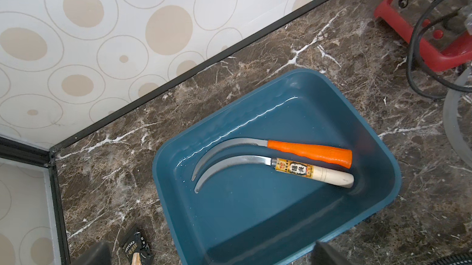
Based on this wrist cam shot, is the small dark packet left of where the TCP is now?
Yes
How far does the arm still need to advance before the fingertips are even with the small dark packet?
Around 18.9 cm
